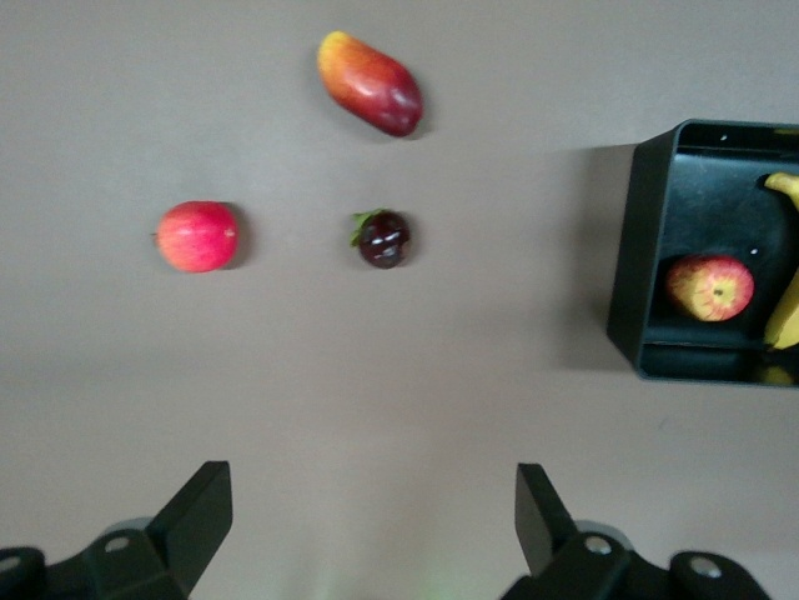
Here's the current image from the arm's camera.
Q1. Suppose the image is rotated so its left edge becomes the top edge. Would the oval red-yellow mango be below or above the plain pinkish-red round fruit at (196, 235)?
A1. below

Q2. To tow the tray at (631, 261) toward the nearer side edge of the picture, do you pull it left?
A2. no

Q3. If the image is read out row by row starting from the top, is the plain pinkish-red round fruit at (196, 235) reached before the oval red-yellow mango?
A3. no

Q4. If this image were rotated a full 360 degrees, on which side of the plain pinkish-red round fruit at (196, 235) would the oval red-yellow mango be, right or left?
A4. right

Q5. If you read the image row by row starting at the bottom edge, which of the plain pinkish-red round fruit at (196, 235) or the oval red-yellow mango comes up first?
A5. the plain pinkish-red round fruit

